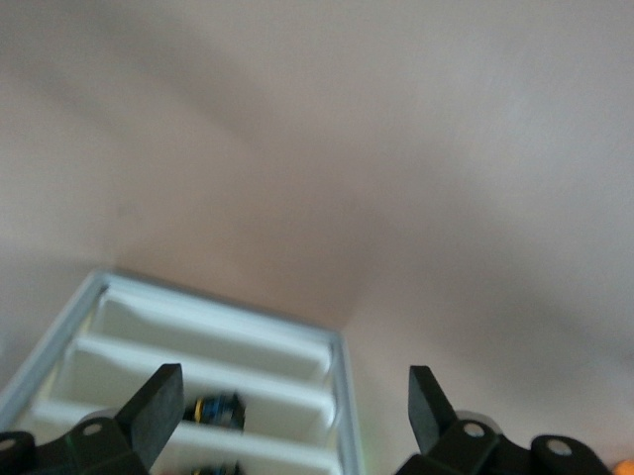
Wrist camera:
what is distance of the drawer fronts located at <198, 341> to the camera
16.8in
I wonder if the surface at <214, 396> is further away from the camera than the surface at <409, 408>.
Yes
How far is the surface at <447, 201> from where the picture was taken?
14.5in
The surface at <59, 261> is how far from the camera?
15.7in
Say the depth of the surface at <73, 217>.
14.6in
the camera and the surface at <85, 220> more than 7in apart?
Yes
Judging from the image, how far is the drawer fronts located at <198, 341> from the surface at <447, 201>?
12.0in
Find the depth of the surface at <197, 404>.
14.7in
